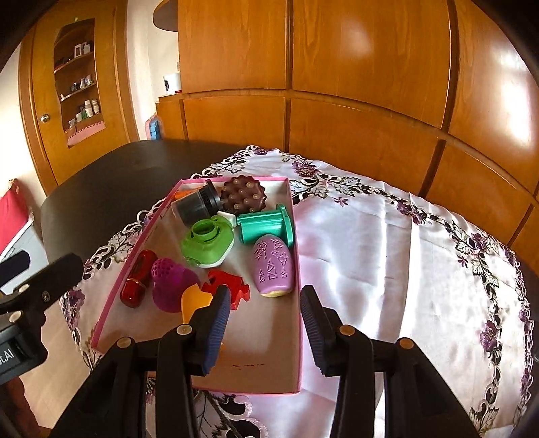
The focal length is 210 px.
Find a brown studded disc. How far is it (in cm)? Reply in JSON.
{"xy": [244, 195], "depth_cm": 26.5}
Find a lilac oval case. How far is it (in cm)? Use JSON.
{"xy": [273, 266], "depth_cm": 19.6}
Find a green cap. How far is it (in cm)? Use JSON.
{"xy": [205, 243], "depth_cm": 20.8}
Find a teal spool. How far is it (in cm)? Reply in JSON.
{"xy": [268, 227], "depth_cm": 23.5}
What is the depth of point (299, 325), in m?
0.16
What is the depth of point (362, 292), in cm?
20.6
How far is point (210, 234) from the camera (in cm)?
21.2
